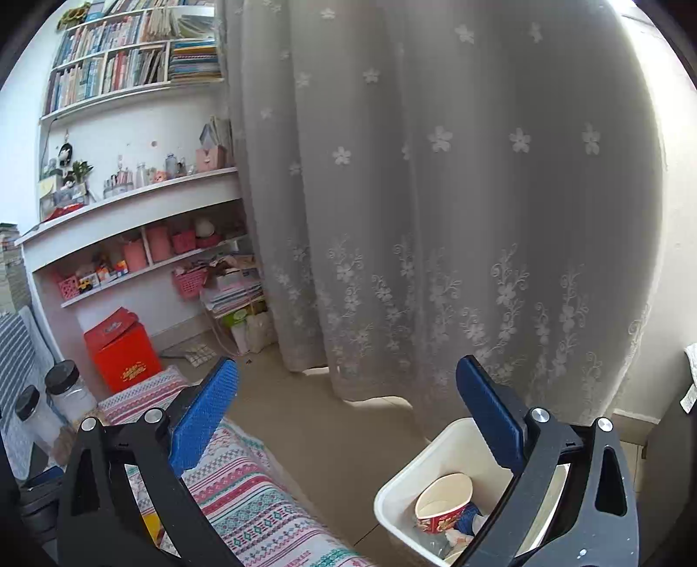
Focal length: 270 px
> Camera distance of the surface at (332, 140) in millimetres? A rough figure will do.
approximately 488 millimeters
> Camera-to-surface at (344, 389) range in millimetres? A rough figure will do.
approximately 726 millimeters
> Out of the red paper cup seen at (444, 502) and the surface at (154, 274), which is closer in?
the red paper cup seen at (444, 502)
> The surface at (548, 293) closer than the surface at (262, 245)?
yes
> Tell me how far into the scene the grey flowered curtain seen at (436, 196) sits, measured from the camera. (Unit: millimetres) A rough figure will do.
approximately 374 millimeters
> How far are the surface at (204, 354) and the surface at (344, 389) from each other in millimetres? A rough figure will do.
approximately 724 millimeters
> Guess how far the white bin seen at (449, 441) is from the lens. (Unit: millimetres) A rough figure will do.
approximately 344 millimeters
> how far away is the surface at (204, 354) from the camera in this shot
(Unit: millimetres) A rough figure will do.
approximately 1066 millimeters
